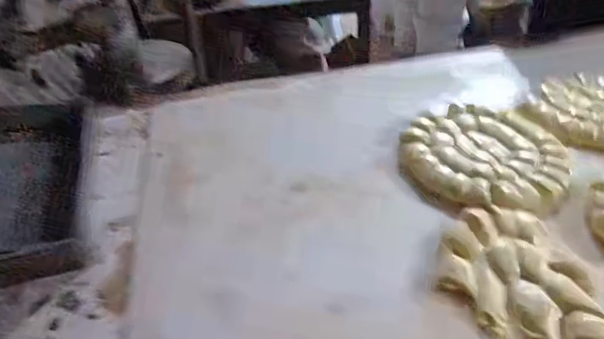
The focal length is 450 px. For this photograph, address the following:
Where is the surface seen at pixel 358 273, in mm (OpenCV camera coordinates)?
(79, 147, 636)

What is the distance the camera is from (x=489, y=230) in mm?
657

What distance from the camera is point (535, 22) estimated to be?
4.657ft

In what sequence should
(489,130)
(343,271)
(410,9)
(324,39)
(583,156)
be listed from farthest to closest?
(410,9) → (324,39) → (489,130) → (583,156) → (343,271)

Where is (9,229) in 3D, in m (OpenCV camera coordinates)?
(-0.376, 0.077, 0.577)

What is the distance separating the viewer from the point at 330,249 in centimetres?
64.0

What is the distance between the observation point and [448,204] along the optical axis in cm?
69.4

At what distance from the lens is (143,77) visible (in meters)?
1.06

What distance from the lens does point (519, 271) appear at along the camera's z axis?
604mm

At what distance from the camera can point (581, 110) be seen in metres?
0.90

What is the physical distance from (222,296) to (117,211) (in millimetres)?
363

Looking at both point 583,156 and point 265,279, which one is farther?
point 583,156

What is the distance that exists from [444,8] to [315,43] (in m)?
0.80

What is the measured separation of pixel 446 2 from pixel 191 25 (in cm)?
158.2

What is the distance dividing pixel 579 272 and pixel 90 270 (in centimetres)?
68.2

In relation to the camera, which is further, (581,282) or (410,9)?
(410,9)

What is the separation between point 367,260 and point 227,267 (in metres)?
0.20

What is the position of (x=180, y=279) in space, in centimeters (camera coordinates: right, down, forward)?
(-15.2, 13.8, 56.2)

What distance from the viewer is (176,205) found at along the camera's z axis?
82.7 centimetres

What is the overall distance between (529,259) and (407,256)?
163 mm

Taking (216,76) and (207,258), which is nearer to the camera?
(207,258)

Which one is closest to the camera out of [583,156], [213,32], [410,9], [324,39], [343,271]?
[343,271]

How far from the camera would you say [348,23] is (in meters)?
2.40
